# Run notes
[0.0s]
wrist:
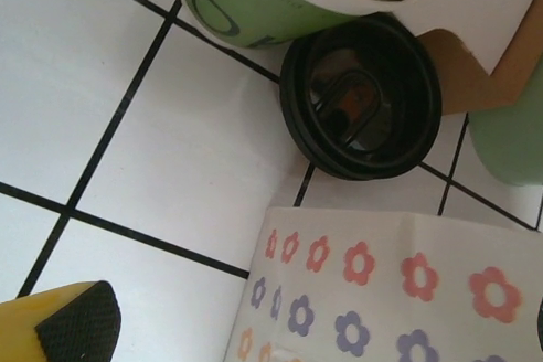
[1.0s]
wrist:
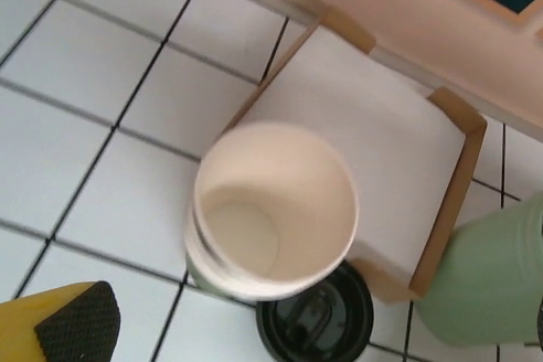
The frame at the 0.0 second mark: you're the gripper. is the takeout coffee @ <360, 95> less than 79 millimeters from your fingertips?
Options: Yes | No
No
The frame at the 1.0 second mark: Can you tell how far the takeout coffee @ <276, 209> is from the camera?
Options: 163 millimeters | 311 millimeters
311 millimeters
